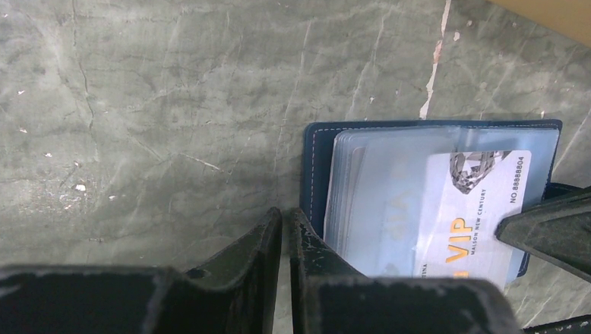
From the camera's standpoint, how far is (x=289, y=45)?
132 mm

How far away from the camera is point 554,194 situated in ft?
0.667

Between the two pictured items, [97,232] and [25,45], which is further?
[97,232]

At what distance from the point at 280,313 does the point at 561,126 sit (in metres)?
0.199

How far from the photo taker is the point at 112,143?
0.122 metres

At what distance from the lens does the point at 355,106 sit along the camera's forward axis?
0.490 ft

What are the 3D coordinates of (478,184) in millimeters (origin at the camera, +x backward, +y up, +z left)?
(-166, -9, -94)

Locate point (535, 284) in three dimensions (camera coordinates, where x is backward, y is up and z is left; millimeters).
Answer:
(-237, -87, -178)

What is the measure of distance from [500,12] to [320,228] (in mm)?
138

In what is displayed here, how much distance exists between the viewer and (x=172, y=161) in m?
0.130

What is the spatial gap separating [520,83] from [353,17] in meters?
0.107

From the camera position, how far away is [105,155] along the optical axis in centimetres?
12.2

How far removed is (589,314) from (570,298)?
4.1 centimetres

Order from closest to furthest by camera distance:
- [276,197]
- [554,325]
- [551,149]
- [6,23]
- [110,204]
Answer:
[6,23], [110,204], [276,197], [551,149], [554,325]

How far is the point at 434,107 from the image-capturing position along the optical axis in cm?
16.3

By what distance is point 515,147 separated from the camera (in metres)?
0.173

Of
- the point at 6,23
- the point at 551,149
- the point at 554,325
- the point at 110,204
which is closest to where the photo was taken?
the point at 6,23

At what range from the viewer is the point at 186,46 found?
121mm

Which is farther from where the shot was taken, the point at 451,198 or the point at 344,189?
the point at 451,198

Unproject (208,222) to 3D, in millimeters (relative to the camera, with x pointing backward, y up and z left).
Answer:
(-143, -24, 38)

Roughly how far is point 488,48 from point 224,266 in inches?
6.48

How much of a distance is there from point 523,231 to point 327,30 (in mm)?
140

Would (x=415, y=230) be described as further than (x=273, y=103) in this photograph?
Yes
